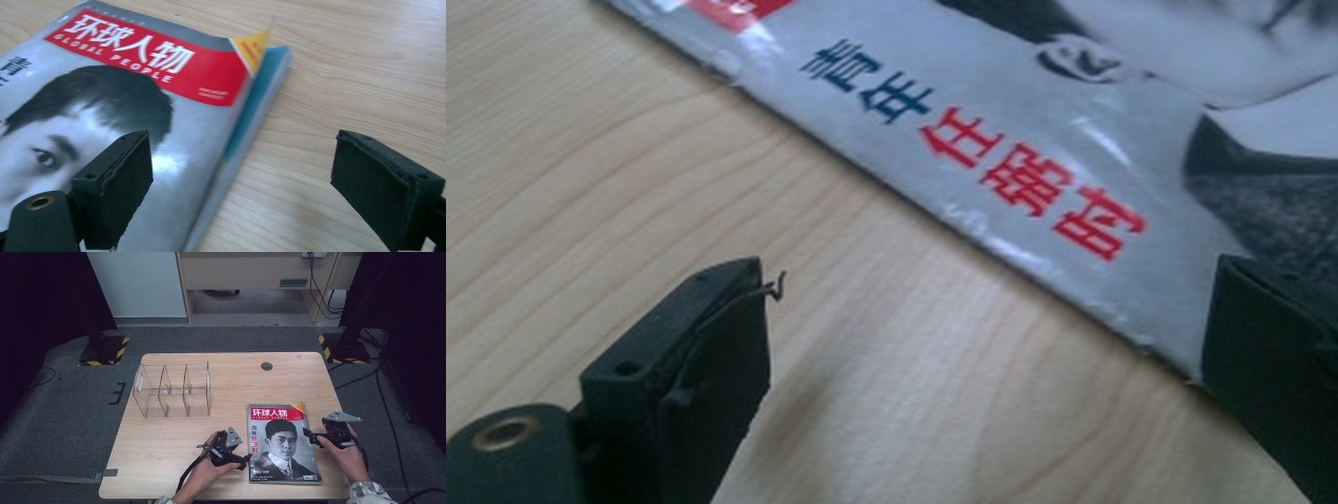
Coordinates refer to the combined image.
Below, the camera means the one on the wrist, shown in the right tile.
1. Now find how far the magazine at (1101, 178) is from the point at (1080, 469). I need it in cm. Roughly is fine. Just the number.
7
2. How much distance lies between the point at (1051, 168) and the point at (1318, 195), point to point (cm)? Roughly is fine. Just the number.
6
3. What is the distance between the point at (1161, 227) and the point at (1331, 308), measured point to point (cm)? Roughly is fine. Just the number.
6
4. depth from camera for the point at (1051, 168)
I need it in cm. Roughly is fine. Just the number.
14
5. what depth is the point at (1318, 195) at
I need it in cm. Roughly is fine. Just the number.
13
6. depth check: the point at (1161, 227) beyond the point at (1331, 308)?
Yes.
